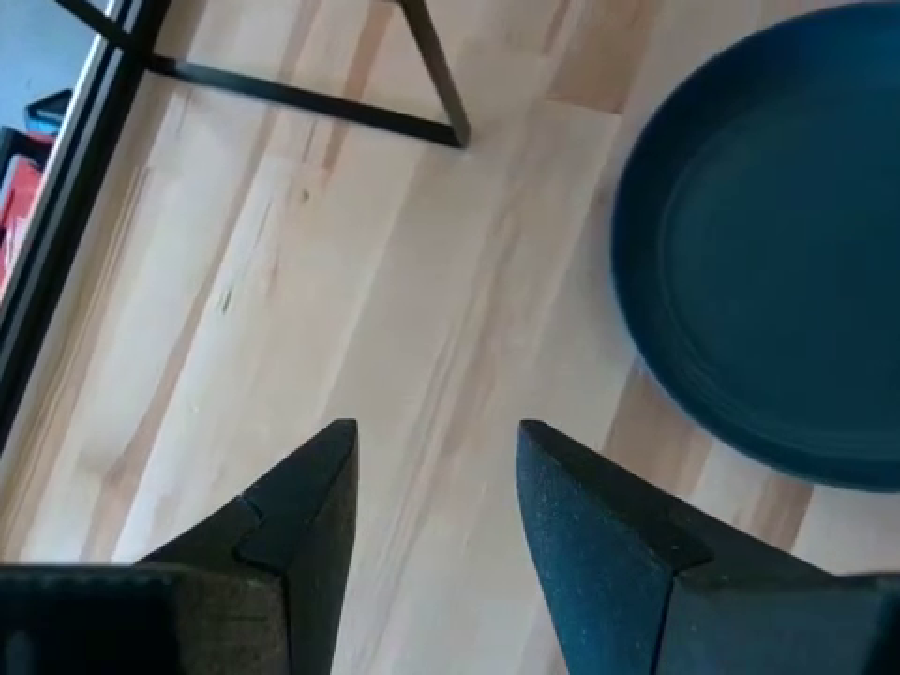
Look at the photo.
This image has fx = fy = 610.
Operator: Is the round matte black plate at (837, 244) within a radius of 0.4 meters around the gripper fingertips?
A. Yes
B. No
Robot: A.
